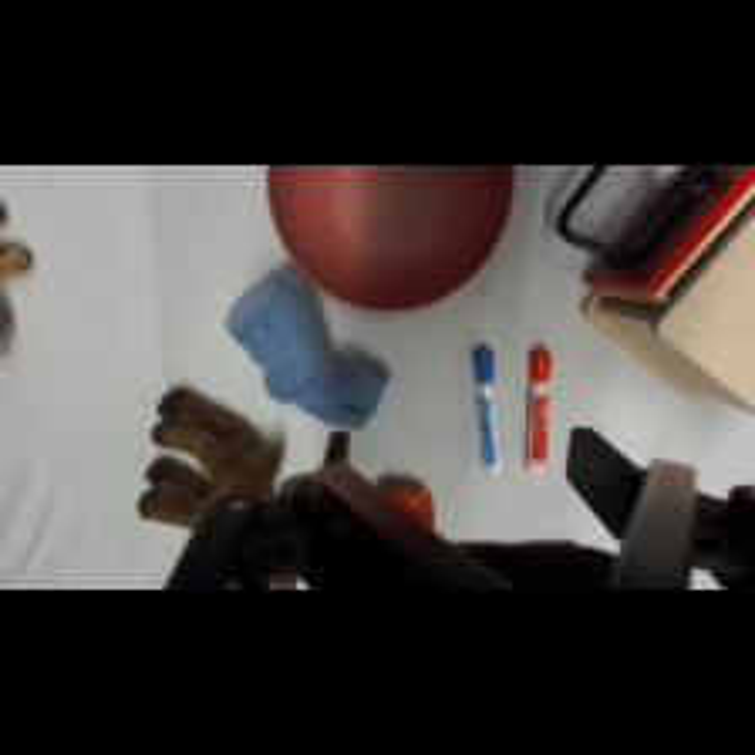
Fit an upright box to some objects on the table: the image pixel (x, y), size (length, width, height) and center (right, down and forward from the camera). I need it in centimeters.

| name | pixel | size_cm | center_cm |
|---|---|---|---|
| blue cloth | [278, 321] | [14.0, 7.8, 7.0] | [-5.5, -1.6, 34.6] |
| brown stuffed toy | [234, 460] | [12.3, 11.7, 5.0] | [-15.4, 8.6, 38.4] |
| blue marker | [483, 358] | [12.5, 1.9, 1.5] | [10.4, 3.4, 38.7] |
| red marker | [540, 396] | [11.9, 2.0, 1.7] | [15.1, 3.4, 38.6] |

